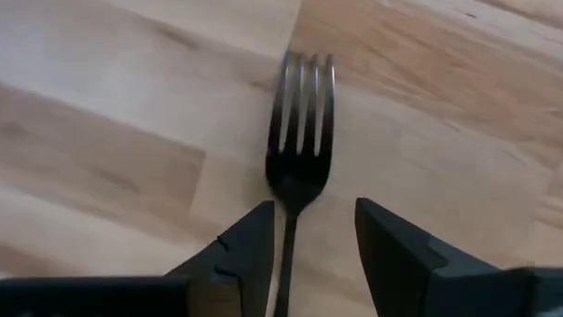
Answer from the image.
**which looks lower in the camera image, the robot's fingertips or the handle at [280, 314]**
the handle at [280, 314]

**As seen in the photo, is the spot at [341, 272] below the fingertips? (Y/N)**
Y

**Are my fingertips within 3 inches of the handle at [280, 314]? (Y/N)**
Y

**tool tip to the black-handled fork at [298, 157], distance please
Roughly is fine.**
2 centimetres

